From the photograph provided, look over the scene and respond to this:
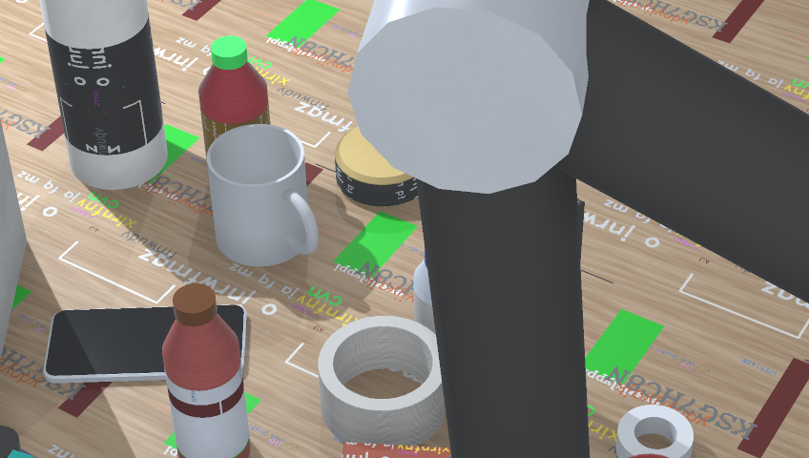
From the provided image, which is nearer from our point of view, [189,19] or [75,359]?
[75,359]

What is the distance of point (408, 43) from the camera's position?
0.793 m

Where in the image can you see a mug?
(263, 209)

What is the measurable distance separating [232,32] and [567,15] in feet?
3.179

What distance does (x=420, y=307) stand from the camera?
4.553ft

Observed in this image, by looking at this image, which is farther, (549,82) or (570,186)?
(570,186)

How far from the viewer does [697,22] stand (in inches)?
68.56

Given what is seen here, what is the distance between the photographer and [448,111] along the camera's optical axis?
2.675 feet

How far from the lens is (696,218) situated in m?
0.859

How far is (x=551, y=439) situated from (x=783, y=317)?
50.2 centimetres

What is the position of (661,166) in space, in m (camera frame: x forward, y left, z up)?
(0.841, -0.122, 0.030)

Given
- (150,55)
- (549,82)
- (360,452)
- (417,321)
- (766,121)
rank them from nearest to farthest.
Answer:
(549,82) → (766,121) → (360,452) → (417,321) → (150,55)

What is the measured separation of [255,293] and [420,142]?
659 millimetres

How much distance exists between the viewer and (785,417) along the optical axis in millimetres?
1361

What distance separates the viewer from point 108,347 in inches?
55.69

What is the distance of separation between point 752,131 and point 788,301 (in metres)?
0.635

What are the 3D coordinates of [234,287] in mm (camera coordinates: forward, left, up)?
(1475, 142, -49)

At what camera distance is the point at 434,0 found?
0.782m

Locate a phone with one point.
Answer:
(118, 343)
